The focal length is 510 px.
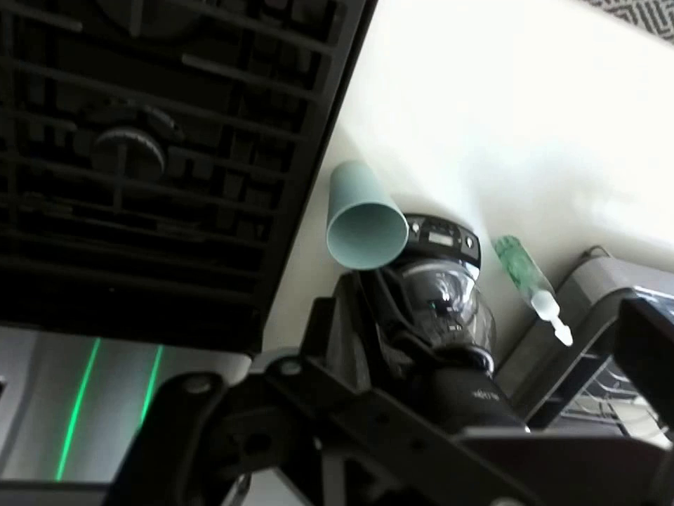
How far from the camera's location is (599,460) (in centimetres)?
8.6

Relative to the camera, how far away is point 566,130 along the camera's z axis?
1.950 feet

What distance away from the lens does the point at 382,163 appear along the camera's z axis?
1.985ft

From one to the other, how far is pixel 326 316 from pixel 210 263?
54.3 cm

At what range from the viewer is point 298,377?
0.373ft

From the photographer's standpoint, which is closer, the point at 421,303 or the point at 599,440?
the point at 599,440

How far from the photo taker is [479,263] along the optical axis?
64.7cm

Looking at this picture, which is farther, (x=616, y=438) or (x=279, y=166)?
(x=279, y=166)

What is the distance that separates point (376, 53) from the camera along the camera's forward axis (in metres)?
0.53

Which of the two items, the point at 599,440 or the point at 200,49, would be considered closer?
the point at 599,440

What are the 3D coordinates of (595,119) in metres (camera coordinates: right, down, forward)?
(0.308, -0.159, 0.590)

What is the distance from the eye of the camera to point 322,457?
97mm

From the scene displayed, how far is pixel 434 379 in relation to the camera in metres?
0.51

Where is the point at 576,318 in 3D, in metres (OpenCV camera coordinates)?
(0.323, 0.088, 0.668)

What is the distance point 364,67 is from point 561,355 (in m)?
0.46

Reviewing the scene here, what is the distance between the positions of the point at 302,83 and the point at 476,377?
0.35m

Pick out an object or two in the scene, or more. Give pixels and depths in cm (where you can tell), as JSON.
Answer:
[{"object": "metal dish rack", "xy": [604, 278], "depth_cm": 65.0}, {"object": "stove", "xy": [140, 302]}, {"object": "kitchen counter", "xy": [525, 91], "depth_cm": 56.4}, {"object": "pale blue-green cup", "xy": [353, 190]}, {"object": "black coffee maker", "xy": [476, 396], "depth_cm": 48.5}]

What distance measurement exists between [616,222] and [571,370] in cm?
21.5
